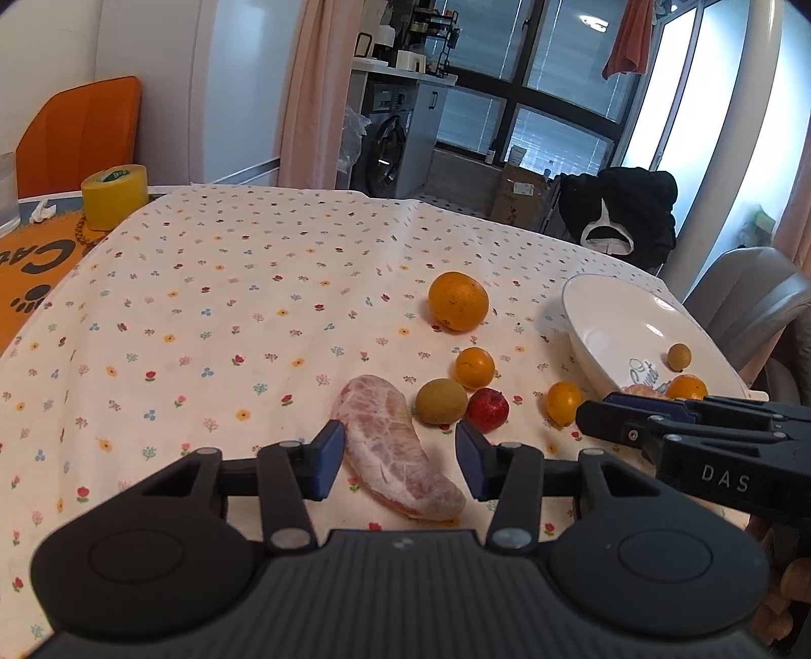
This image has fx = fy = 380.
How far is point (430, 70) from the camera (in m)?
2.04
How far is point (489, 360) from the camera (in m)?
0.23
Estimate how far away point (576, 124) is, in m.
2.15
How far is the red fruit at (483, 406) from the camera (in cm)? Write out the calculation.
Real size ≈ 2.4 cm
Edge pixels: (472, 395), (502, 424)
Size in pixels = √((502 − 472)² + (424 − 395)²) = 42 px
Depth = focal length × real size / size in pixels = 380 × 2.4 / 42 = 21.7 cm
